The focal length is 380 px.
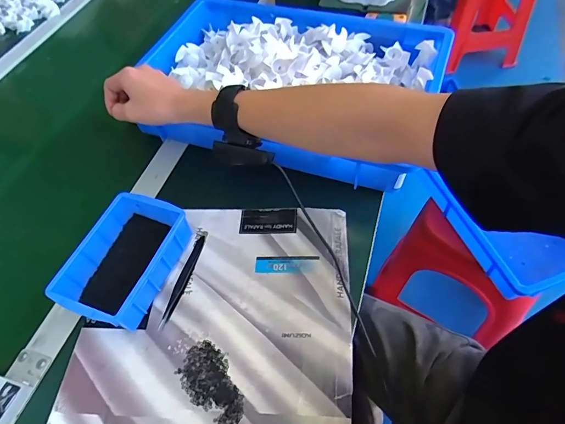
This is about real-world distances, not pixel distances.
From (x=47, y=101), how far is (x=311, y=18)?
1.05 meters

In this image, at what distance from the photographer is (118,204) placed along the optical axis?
0.46 metres

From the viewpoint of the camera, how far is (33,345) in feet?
1.36

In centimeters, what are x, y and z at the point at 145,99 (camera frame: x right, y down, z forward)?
(-16.2, -13.3, 44.6)

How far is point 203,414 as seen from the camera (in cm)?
36.5

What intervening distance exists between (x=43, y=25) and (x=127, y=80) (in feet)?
1.81

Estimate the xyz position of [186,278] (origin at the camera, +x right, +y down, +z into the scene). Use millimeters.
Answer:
(-113, 78, 445)

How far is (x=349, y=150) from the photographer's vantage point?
0.37 m

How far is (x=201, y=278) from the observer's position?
44.9cm

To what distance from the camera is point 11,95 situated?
1.16 metres

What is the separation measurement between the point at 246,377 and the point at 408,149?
0.886 feet

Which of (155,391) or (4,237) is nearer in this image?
(155,391)

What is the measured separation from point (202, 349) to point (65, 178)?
119.4cm

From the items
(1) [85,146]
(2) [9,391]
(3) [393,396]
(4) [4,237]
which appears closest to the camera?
(2) [9,391]

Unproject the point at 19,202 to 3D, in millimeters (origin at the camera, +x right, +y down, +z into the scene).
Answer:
(-861, -30, 1239)

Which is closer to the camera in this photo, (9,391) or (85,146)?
(9,391)

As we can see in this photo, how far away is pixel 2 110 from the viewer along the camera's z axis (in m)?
1.15

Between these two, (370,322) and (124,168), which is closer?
(370,322)

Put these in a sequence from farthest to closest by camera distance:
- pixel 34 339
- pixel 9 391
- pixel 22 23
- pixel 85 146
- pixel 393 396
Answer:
pixel 85 146
pixel 22 23
pixel 393 396
pixel 34 339
pixel 9 391

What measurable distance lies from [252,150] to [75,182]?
1171 millimetres

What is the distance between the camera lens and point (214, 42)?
0.63 m

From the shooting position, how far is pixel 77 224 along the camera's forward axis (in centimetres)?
138.5

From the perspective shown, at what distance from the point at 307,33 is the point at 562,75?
1982mm
